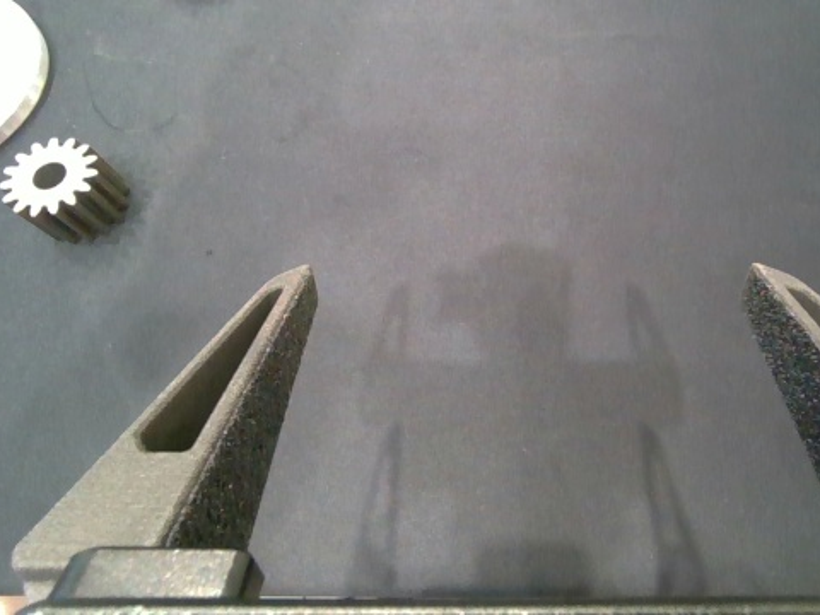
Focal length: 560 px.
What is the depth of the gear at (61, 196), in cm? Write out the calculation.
Real size ≈ 4.1 cm
Edges: (36, 225), (97, 155)
Apparent size = √((97 - 36)² + (225 - 155)²) = 93 px
Depth = focal length · real size / apparent size = 560 · 4.1 / 93 = 24.7 cm
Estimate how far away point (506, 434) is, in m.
0.228
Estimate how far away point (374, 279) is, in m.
0.254
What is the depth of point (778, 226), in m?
0.264
